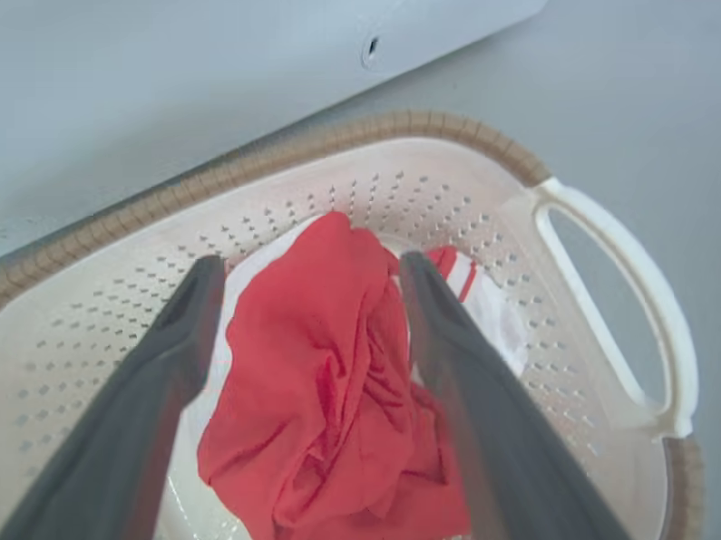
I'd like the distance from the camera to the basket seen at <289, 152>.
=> 20.2 centimetres
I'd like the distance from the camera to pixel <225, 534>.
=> 30.8 centimetres
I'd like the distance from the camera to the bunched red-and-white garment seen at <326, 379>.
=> 24.2 centimetres
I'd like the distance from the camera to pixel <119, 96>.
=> 20.7 centimetres
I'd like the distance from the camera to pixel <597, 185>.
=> 37.0 centimetres
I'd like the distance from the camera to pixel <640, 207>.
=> 36.8 centimetres
